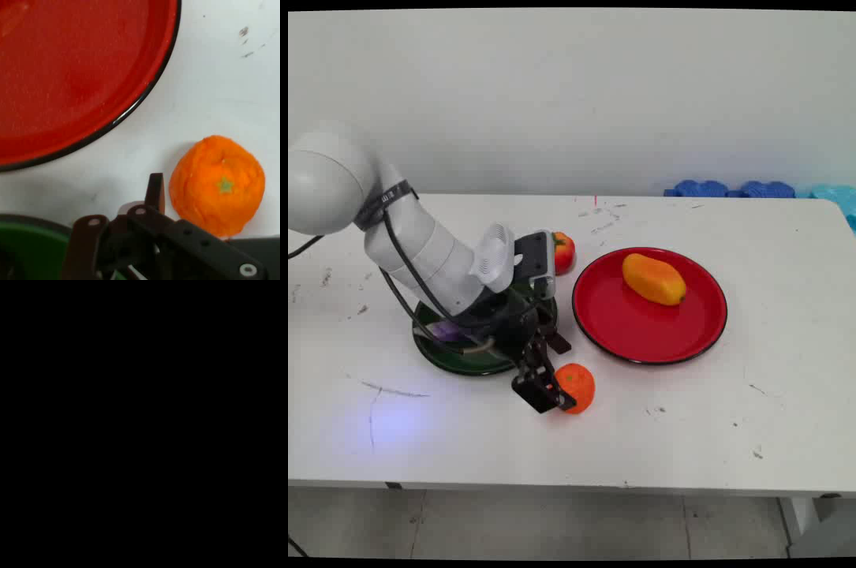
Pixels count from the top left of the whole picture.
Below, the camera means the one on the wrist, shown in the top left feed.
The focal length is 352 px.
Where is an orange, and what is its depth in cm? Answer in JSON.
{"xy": [217, 184], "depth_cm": 20.0}
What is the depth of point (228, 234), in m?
0.21
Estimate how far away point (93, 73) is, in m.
0.26
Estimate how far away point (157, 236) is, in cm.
11.9
